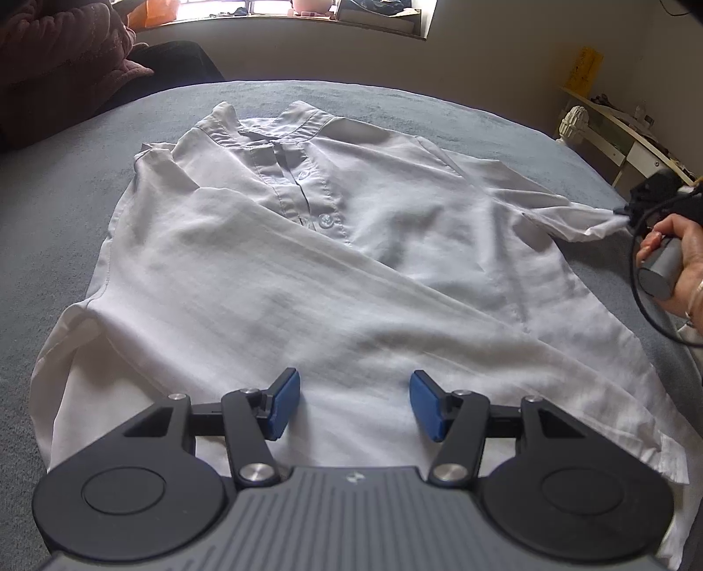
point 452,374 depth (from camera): 177 mm
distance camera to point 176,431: 70 mm
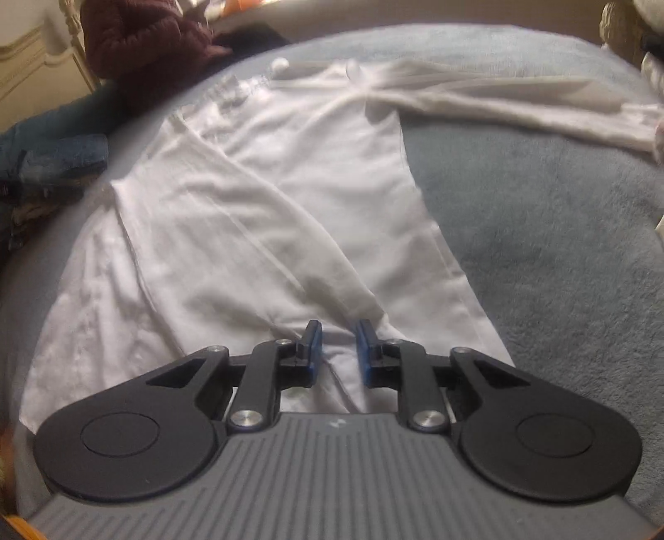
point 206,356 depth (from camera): 83 mm
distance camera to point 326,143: 276 mm
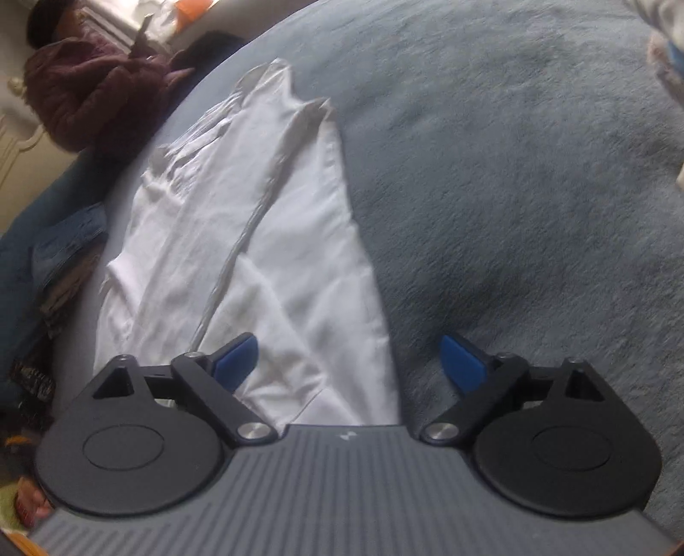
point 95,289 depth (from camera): 440 mm
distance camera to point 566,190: 123 mm
